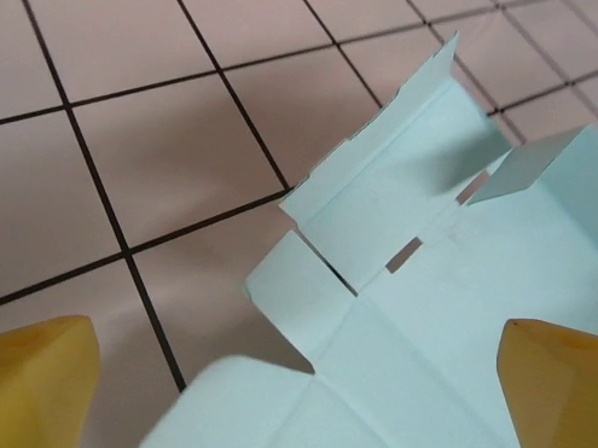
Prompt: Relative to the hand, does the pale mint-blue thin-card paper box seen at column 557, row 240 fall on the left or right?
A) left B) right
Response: B)

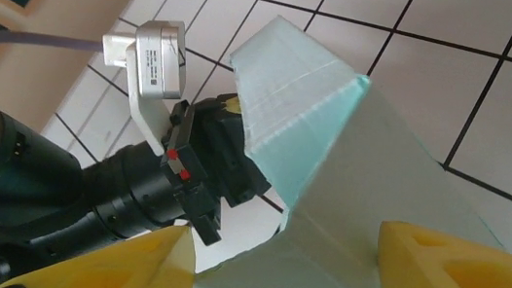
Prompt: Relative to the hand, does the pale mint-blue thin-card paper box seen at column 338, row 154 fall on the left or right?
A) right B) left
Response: A)

